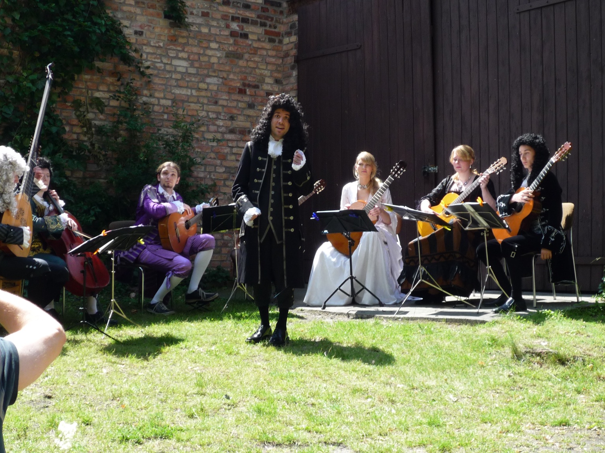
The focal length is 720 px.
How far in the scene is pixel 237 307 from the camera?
7.36 metres

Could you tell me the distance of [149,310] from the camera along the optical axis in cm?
717

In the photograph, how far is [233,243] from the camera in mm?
9704

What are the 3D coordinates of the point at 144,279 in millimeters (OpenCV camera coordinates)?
(-1701, 575, 7763)

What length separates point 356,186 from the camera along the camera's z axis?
785 centimetres

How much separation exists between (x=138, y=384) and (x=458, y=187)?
160 inches

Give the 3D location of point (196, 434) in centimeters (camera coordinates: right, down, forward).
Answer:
(-51, 100, 343)

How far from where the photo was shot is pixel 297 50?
1005 cm

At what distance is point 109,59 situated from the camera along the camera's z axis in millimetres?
9080

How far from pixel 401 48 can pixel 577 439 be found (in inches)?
254

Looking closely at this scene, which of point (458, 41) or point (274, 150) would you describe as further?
point (458, 41)

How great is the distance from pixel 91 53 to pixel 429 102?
13.6 feet

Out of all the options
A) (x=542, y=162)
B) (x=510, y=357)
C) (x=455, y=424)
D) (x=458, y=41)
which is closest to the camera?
(x=455, y=424)

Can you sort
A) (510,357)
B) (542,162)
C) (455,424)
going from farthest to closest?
(542,162) → (510,357) → (455,424)

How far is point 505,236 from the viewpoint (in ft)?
21.8

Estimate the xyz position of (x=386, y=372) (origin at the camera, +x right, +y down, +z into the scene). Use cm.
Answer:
(53, 92, 453)

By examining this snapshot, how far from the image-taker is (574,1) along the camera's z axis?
7498 millimetres

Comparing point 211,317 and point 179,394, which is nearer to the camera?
point 179,394

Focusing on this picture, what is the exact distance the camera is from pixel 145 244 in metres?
7.28

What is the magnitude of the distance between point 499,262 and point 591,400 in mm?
2911

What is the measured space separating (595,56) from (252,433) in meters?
5.75

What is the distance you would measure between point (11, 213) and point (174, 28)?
182 inches

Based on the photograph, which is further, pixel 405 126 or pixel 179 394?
pixel 405 126
